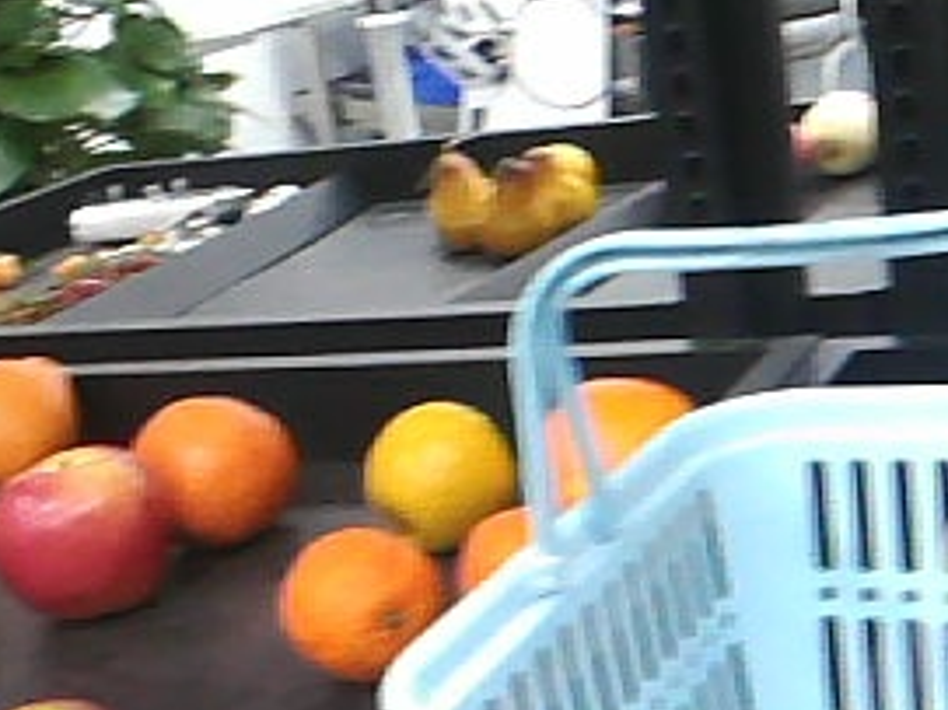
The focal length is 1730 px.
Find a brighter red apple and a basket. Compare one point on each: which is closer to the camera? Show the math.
Brighter red apple: pixel (78, 522), depth ≈ 94.1 cm
Basket: pixel (886, 603), depth ≈ 66.5 cm
Compare the depths: 66.5 < 94.1
Answer: basket
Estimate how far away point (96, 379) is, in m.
1.227
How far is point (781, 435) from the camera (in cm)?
66.0
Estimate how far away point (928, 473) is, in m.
0.642
